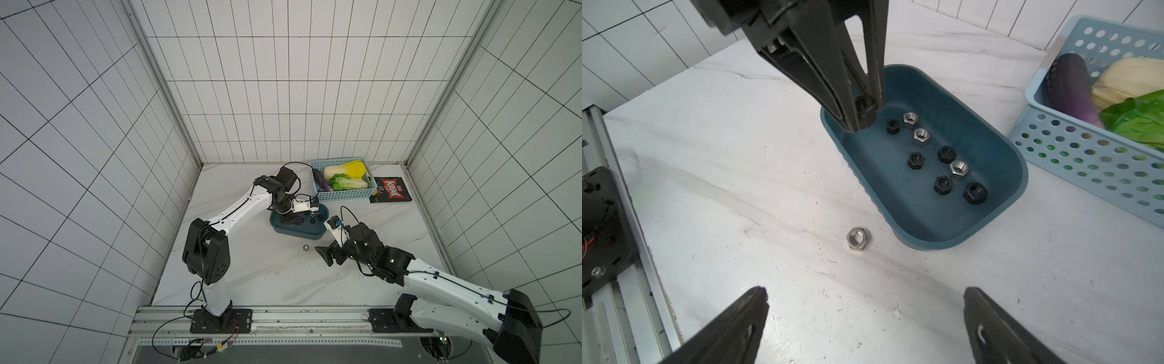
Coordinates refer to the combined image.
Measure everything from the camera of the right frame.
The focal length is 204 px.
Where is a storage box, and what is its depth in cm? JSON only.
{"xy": [1021, 176], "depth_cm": 21.1}
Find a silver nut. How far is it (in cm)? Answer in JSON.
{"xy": [858, 238], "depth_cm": 25.7}
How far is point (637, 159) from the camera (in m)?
0.353
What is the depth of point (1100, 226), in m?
0.242
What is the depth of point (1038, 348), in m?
0.062
